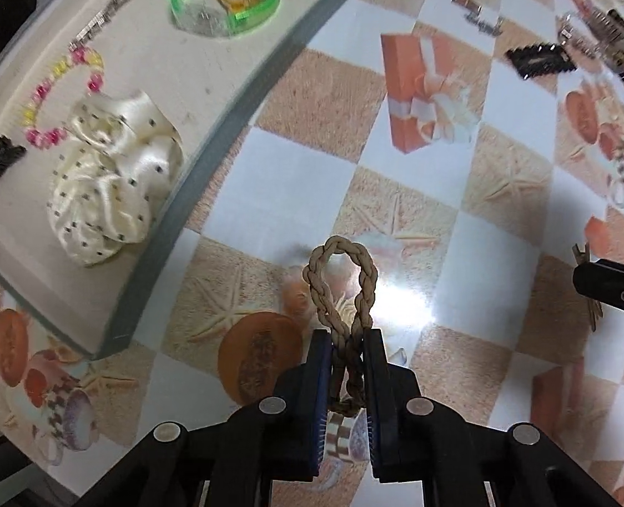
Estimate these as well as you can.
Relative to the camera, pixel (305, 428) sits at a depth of 3.0 in.
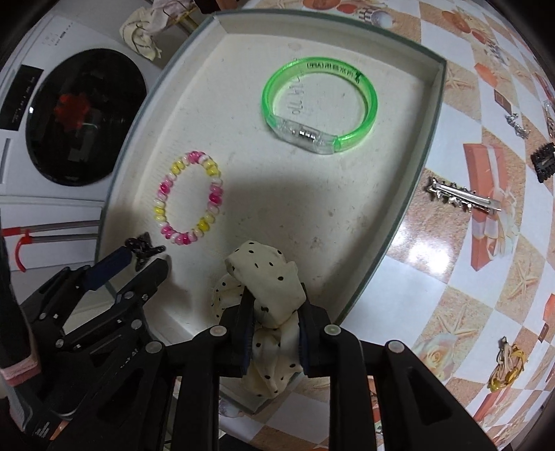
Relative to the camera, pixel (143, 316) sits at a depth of 4.3 in.
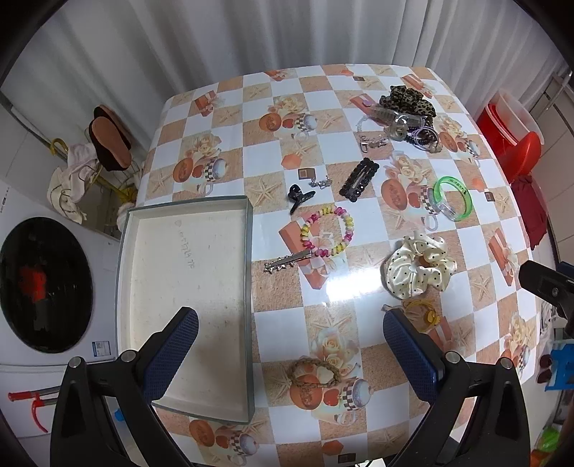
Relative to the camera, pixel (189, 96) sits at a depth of 16.5 in.
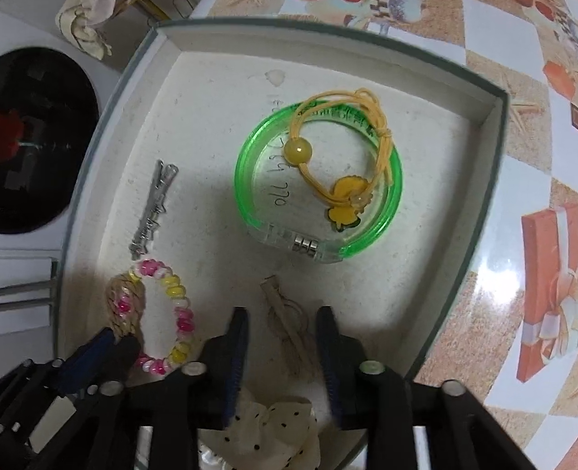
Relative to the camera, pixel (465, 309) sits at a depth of 4.6 in.
